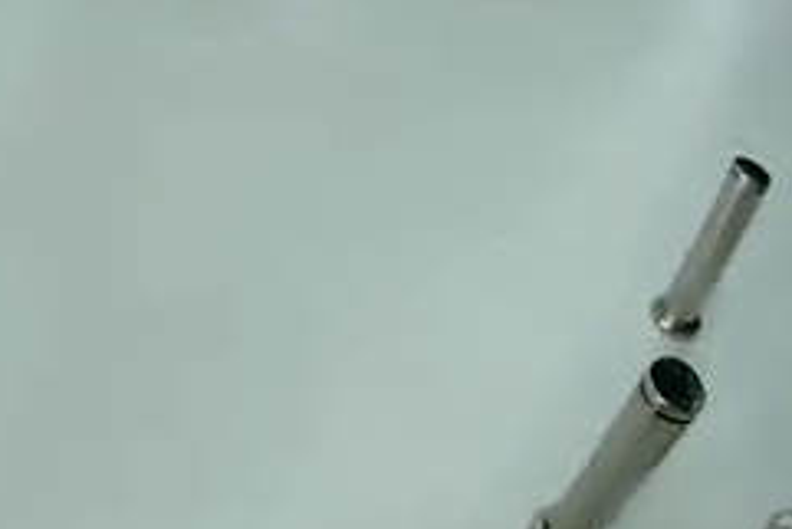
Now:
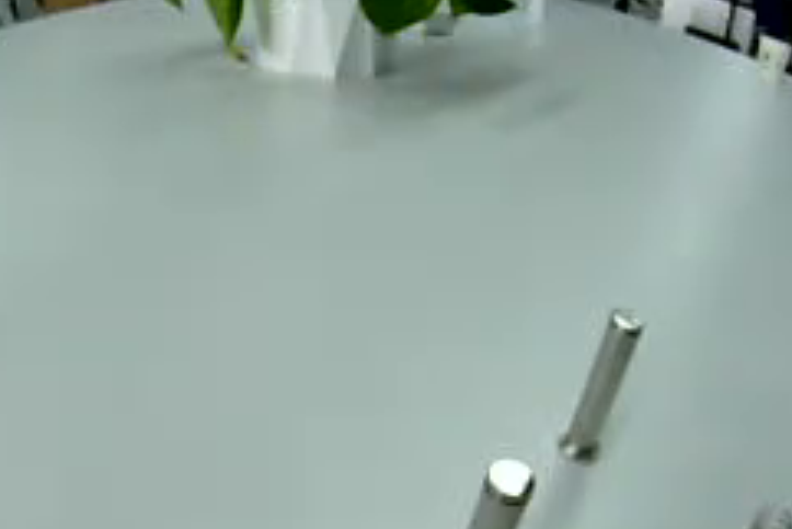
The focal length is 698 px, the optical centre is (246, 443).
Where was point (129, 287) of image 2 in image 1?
[116, 131]
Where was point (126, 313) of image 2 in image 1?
[114, 162]
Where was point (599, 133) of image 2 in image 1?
out of view
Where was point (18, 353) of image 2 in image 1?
out of view
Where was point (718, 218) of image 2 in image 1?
[769, 69]
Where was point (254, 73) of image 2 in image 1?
out of view
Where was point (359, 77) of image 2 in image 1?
out of view
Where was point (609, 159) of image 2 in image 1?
out of view
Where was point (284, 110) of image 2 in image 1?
out of view
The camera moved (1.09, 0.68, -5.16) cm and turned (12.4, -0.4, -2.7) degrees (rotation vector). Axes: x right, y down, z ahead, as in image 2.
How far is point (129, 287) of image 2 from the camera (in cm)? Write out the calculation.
Same point in image 1: (116, 131)
Lens distortion: too large to triangulate
Estimated depth ≈ 31.1 cm
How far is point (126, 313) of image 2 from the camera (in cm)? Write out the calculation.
Same point in image 1: (114, 162)
Lens distortion: too large to triangulate
Estimated depth ≈ 29.4 cm
